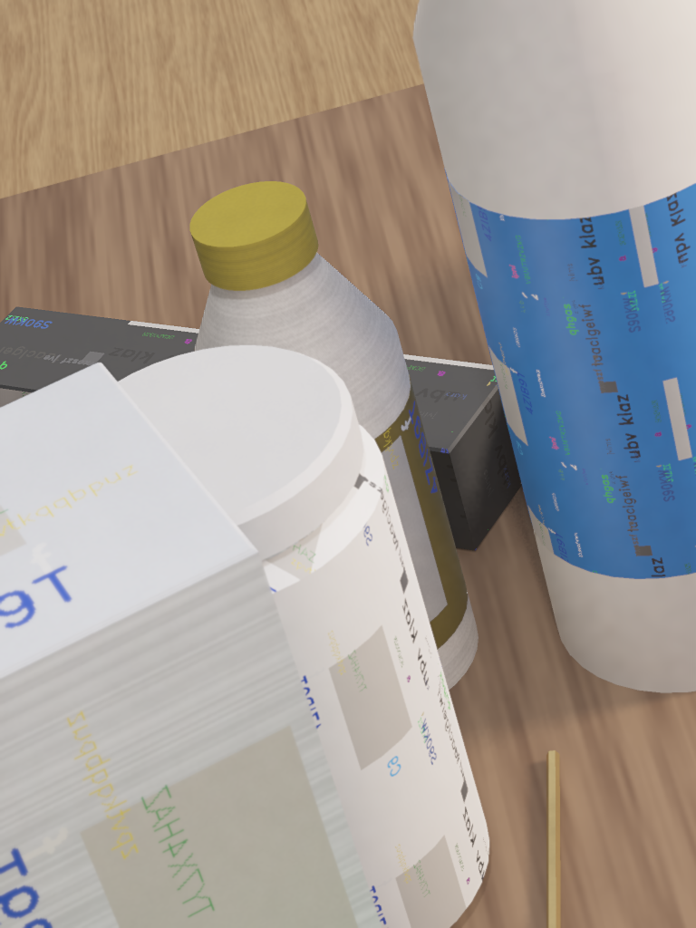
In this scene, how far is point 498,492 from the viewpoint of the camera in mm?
745

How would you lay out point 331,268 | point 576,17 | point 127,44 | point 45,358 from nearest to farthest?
point 576,17
point 331,268
point 45,358
point 127,44

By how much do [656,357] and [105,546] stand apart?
0.751 feet

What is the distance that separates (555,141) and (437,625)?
0.16m

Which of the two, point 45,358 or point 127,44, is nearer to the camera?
point 45,358

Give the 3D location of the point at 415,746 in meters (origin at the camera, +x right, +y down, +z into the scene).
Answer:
(0.016, 0.066, 0.584)

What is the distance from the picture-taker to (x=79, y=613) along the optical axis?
1.307 ft

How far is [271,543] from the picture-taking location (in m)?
0.54

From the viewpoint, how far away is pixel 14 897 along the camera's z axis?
412mm

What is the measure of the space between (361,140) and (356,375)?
336 millimetres

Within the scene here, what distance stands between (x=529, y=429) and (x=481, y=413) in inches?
3.64

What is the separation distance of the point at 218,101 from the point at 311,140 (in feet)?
6.42

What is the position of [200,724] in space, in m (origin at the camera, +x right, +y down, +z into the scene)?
(-0.024, 0.043, 0.413)

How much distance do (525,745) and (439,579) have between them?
0.05 metres

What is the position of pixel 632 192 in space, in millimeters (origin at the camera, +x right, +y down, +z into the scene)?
(65, -62, 579)

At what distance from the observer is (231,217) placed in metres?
0.63

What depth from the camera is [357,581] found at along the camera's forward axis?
55.3cm

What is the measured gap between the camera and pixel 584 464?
0.63 meters

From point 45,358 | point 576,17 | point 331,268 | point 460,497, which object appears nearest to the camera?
point 576,17

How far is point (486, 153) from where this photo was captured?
584mm

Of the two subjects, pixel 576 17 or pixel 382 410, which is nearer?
pixel 576 17

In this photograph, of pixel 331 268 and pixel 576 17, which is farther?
pixel 331 268

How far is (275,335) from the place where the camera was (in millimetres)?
626
